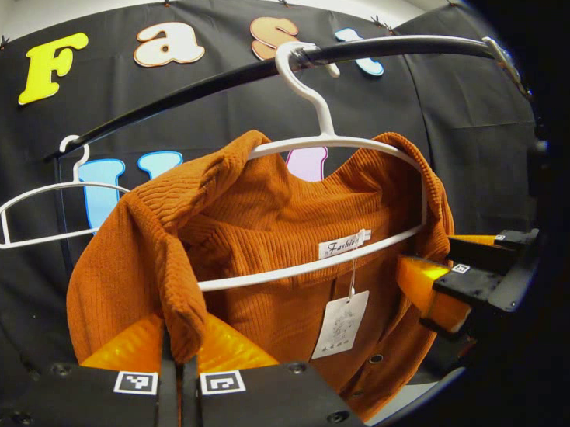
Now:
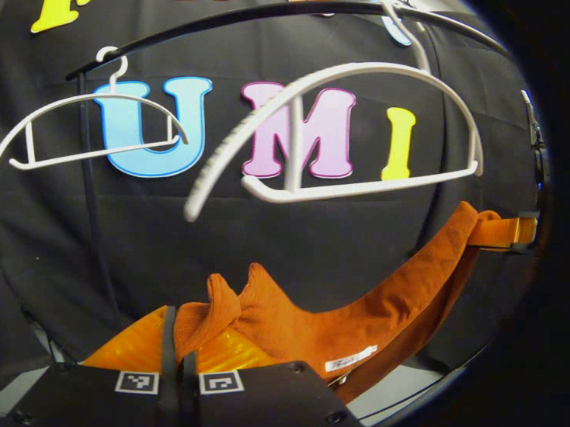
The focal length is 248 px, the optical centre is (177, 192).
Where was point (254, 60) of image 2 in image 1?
[222, 127]
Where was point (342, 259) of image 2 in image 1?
hidden
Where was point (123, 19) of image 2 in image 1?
[98, 91]
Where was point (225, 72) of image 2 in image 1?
[195, 143]
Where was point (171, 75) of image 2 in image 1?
[144, 151]
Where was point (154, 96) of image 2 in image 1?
[129, 174]
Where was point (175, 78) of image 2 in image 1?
[148, 154]
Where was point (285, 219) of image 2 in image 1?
hidden
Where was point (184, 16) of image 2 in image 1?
[152, 88]
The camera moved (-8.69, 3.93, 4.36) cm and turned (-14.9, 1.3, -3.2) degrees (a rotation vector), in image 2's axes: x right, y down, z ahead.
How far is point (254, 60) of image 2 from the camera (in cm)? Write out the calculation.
Same point in image 1: (222, 127)
Lens distortion: too large to triangulate
Estimated depth ≈ 60.7 cm
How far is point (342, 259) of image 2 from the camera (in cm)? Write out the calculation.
Same point in image 1: hidden, so can't triangulate
Estimated depth ≈ 72.3 cm
